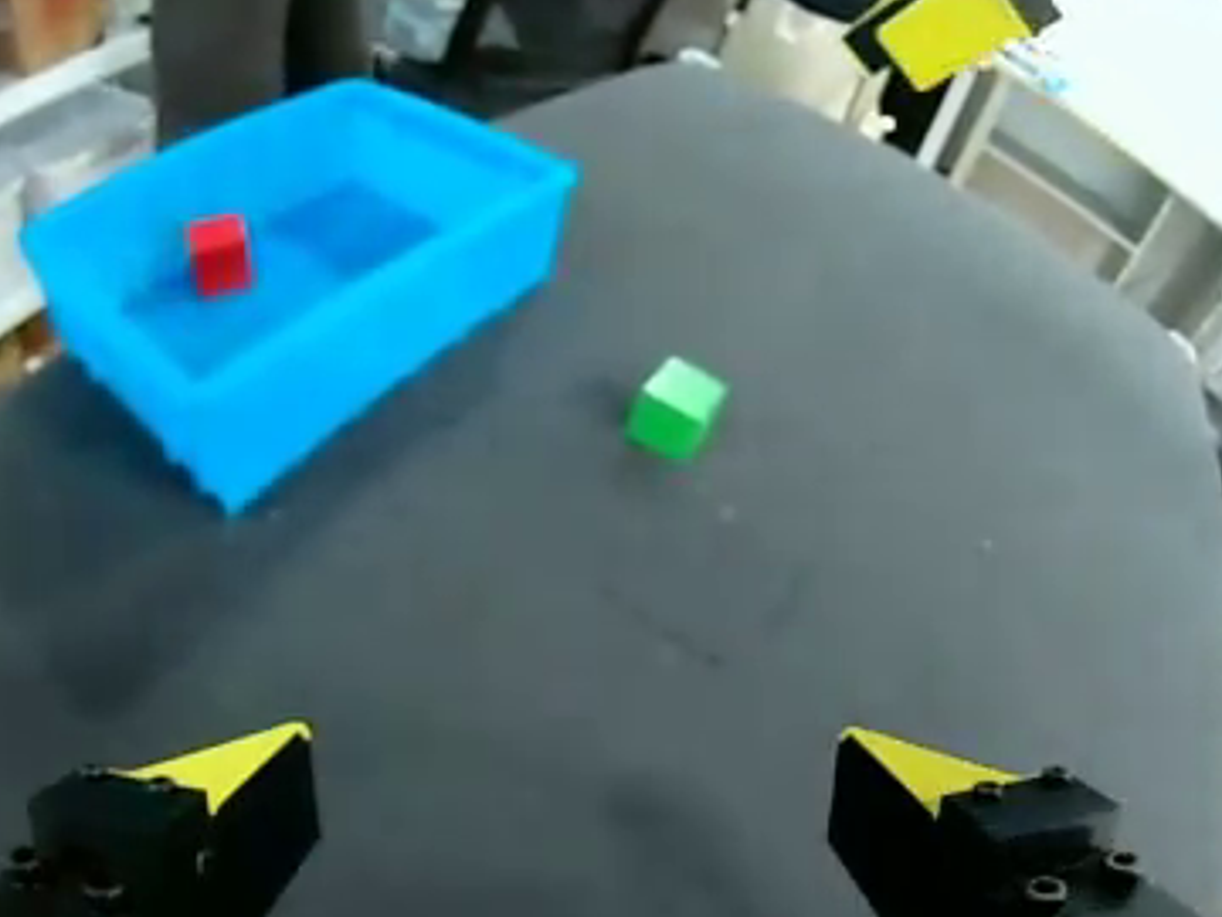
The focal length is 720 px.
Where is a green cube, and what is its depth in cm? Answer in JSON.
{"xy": [683, 399], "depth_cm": 30.7}
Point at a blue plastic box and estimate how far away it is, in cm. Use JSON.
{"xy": [402, 219], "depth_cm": 39.7}
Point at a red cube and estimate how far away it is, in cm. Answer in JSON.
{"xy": [222, 236], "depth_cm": 31.4}
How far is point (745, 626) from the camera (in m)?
0.273
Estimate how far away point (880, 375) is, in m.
0.401
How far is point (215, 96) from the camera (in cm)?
90.1
